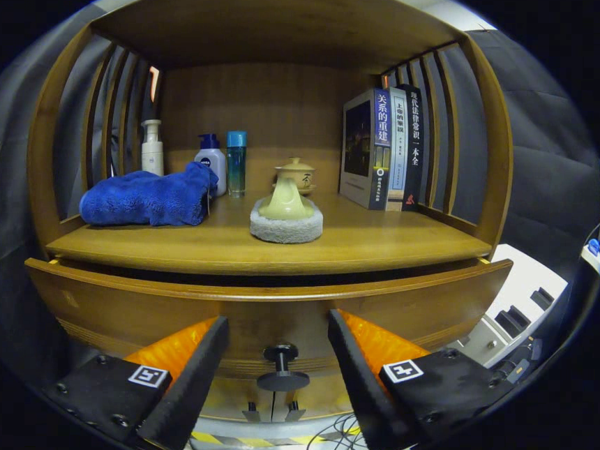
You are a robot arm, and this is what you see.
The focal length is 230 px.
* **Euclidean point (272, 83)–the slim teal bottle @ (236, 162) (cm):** 25.5
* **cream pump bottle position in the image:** (153, 148)
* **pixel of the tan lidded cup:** (296, 173)
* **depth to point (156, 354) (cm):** 7.5
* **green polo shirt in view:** False.
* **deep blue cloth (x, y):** (144, 199)
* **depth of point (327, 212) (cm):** 35.0
